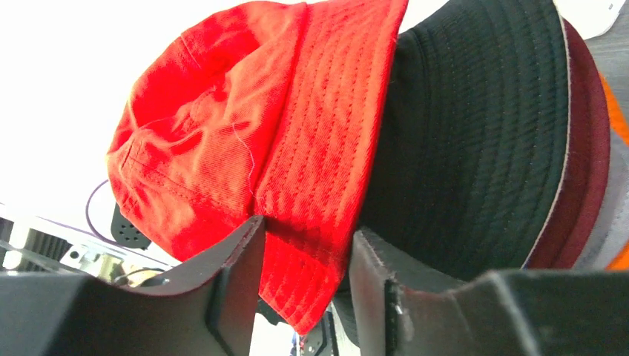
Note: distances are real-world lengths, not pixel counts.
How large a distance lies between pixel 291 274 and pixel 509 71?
13.0 centimetres

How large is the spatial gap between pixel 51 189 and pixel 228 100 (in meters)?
0.94

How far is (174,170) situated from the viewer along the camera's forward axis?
0.15 metres

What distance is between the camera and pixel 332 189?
0.12 metres

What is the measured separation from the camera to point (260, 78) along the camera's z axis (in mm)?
141

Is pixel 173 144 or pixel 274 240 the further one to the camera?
pixel 173 144

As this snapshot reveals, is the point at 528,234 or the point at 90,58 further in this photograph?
the point at 90,58

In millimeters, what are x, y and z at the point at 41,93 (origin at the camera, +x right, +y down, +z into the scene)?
(-620, -205, 732)

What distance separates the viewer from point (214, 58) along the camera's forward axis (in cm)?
16.7

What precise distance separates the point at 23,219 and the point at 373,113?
1.10 meters

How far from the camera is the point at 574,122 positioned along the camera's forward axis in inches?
5.25

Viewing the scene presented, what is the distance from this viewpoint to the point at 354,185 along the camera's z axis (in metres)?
0.12

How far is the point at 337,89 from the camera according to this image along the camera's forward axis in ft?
0.43

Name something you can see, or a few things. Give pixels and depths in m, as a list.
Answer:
- black hat (475, 133): 0.142 m

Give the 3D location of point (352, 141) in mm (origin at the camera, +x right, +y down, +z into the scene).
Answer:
(16, -16, 124)

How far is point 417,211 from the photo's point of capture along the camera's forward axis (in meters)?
0.15

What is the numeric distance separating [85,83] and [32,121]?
0.571ft

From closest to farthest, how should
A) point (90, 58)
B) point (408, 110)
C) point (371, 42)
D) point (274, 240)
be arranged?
point (274, 240) < point (371, 42) < point (408, 110) < point (90, 58)
